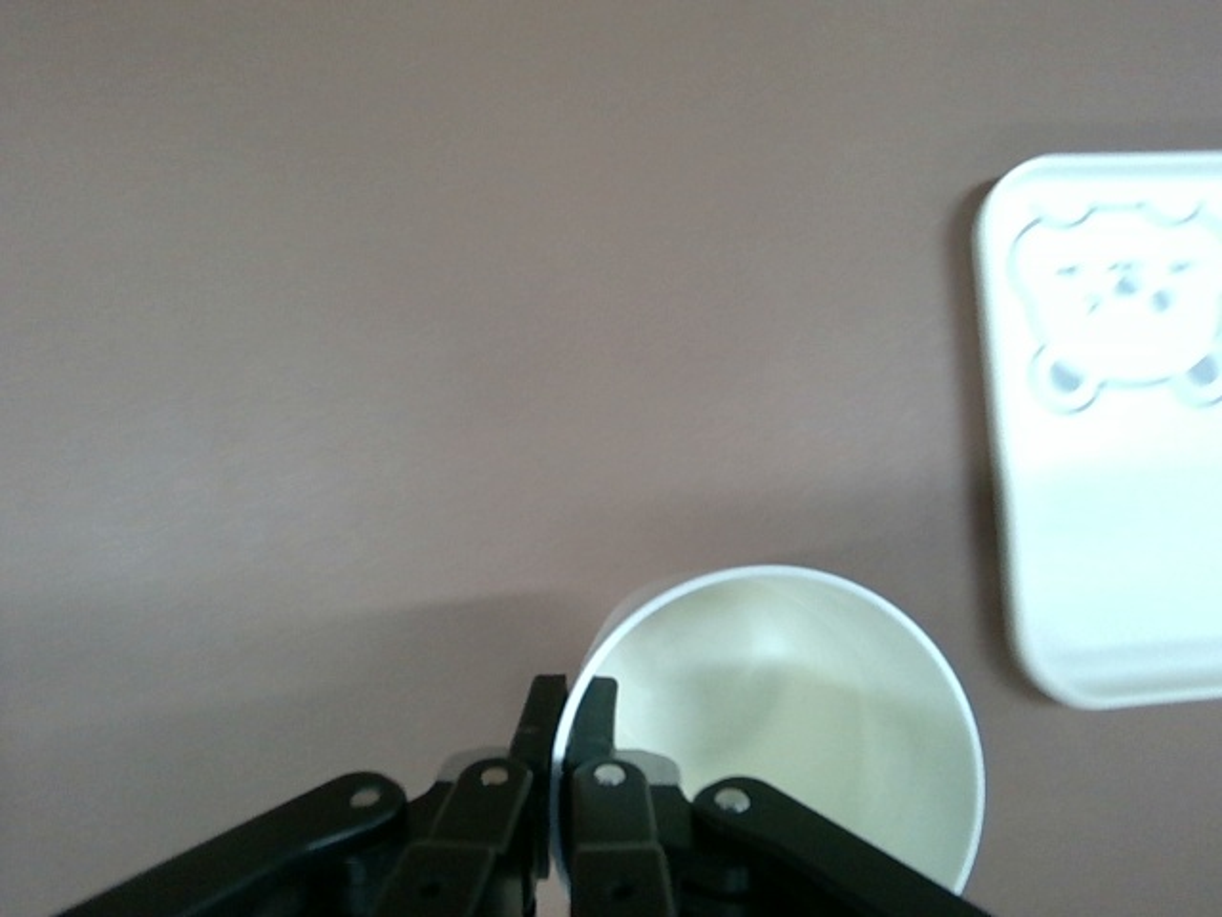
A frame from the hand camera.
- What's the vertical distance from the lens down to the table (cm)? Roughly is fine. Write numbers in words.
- twenty-nine centimetres
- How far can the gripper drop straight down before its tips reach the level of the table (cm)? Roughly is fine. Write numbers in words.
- twelve centimetres
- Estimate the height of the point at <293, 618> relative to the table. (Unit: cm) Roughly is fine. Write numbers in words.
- zero centimetres
